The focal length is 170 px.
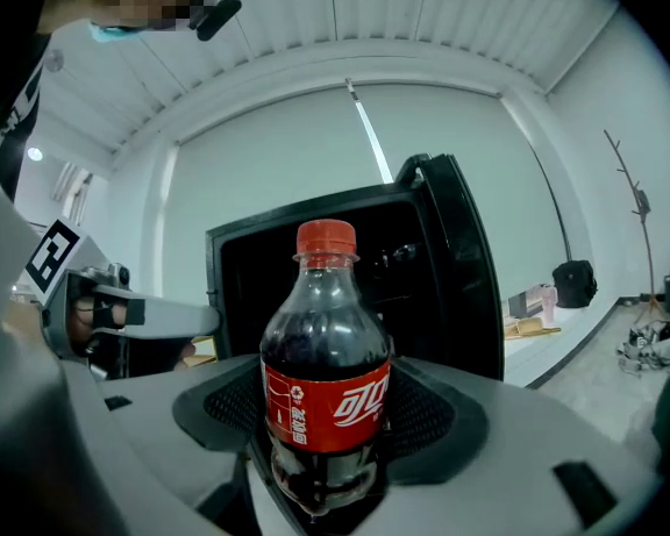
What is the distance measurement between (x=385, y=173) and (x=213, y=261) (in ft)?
3.581

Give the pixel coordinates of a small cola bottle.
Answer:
(326, 361)

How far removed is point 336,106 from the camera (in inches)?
43.14

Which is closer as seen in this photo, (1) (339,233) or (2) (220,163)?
(1) (339,233)

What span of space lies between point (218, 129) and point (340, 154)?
47.05 inches

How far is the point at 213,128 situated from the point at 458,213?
2013 millimetres

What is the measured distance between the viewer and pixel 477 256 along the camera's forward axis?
0.169 metres

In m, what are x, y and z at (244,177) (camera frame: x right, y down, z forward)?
(-0.634, -0.643, 1.070)

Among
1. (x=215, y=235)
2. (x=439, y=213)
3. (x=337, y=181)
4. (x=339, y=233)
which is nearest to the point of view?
(x=339, y=233)

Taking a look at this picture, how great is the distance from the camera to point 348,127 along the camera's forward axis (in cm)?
106.8

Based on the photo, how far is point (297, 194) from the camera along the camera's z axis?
1035 mm

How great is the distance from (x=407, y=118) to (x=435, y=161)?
1.411m

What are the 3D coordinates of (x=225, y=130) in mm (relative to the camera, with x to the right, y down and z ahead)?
(-952, -1205, 1136)

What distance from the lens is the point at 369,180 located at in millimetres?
1021

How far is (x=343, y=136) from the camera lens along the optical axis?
1.061m

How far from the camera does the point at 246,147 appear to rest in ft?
3.605

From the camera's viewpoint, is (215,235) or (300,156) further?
(300,156)

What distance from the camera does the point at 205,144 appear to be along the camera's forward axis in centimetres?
113.6
